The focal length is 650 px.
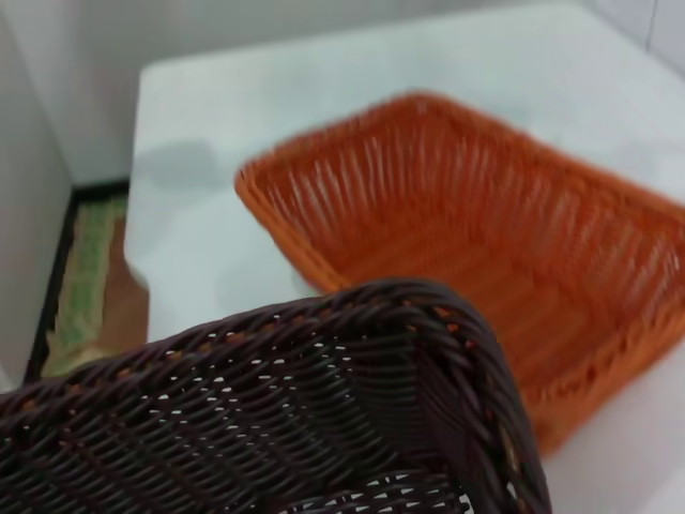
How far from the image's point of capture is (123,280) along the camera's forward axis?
1.54 metres

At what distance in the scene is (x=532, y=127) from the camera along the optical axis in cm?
64.7

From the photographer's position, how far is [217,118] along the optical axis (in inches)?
28.46

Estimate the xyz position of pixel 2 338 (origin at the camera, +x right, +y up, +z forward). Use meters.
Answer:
(-0.647, -0.150, 1.221)

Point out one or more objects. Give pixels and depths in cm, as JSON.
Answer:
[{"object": "floor", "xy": [86, 290], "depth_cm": 152.3}]

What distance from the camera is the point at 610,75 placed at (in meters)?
0.72

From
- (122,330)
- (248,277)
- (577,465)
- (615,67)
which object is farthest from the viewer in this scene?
(122,330)

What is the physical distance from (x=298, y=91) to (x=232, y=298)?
0.35m

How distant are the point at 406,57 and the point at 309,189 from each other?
386 millimetres

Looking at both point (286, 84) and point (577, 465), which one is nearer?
point (577, 465)

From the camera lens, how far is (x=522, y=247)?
1.578ft

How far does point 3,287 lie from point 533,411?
1210 mm

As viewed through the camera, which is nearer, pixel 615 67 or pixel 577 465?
pixel 577 465

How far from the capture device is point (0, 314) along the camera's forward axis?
4.028 feet

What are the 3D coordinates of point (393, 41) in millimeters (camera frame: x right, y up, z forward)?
(57, 283, 847)

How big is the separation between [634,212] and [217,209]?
0.35 metres

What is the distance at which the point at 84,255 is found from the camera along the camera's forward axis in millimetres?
1616

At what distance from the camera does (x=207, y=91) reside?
77.6 cm
